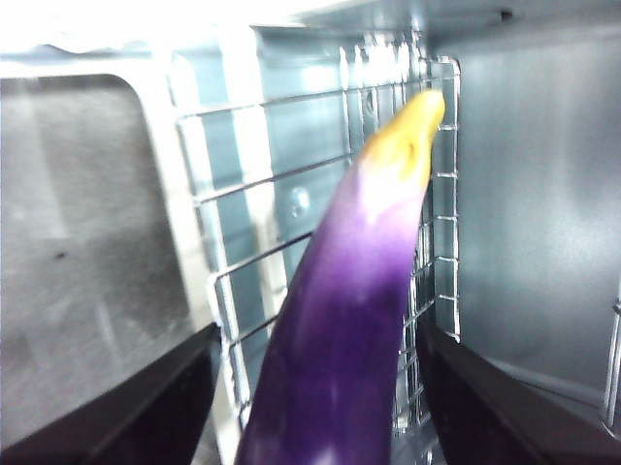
I need to know whether the eggplant at x=322, y=404 is less than 0.04 m from the hand's fingertips.
Answer: Yes
